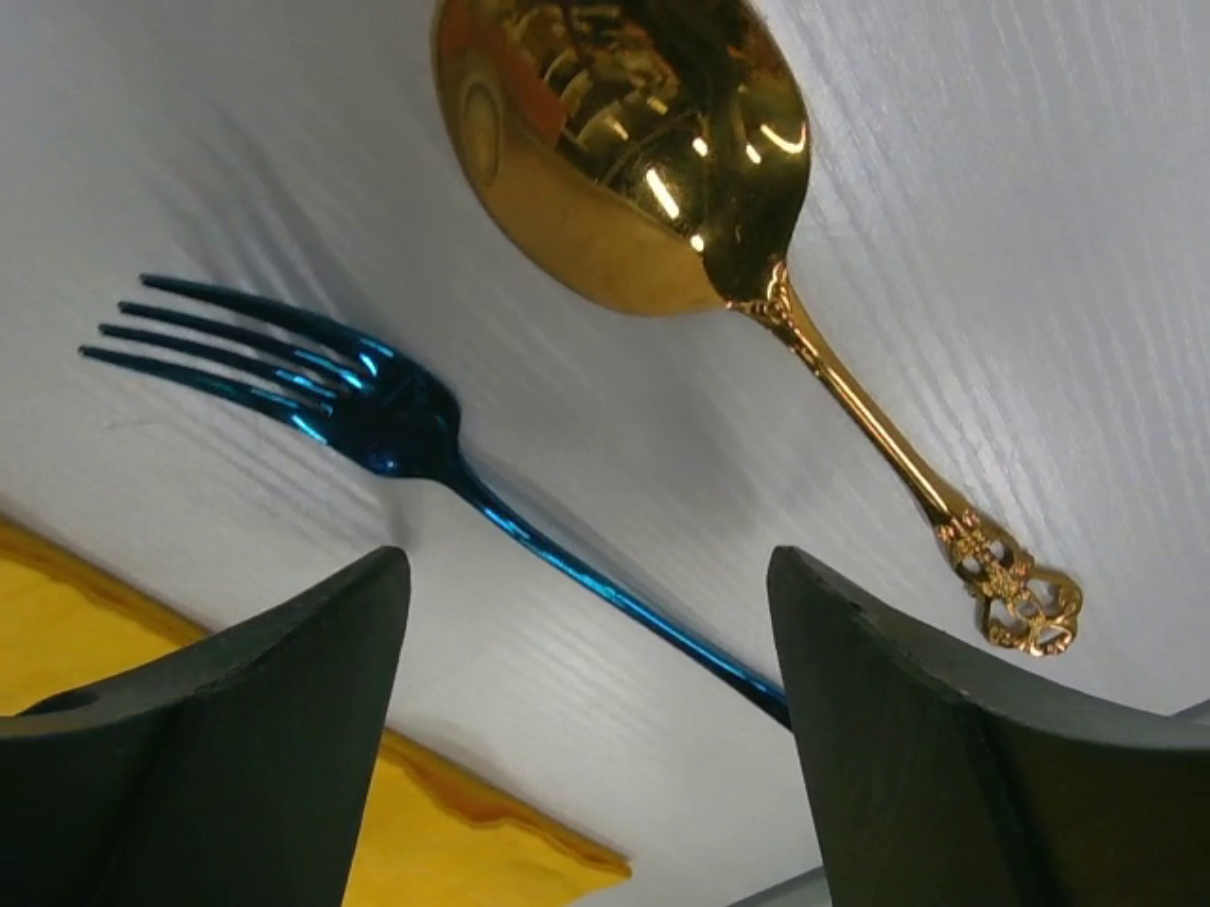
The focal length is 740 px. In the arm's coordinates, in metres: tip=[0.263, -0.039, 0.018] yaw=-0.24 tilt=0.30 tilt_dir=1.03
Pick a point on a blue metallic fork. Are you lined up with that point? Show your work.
Blue metallic fork: pixel (360, 397)
Going straight down, the gripper lands at: (582, 530)
Offset right in the picture ≈ -0.040 m
Offset up in the picture ≈ 0.036 m
Picture right, in the arm's axes = (cos(yaw), sin(yaw)) = (cos(-0.24), sin(-0.24)) = (0.971, -0.238)
Picture up, in the arm's axes = (-sin(yaw), cos(yaw)) = (0.238, 0.971)
Move = offset right · picture right + offset up · picture up = -0.040 · (0.971, -0.238) + 0.036 · (0.238, 0.971) = (-0.030, 0.044) m
Goal = tip + move = (0.263, -0.039) + (-0.030, 0.044) = (0.233, 0.005) m
Distance to move = √((-0.030)² + 0.044²) = 0.053 m
Lined up (within 0.02 m)? 0.053 ≥ 0.02, so no
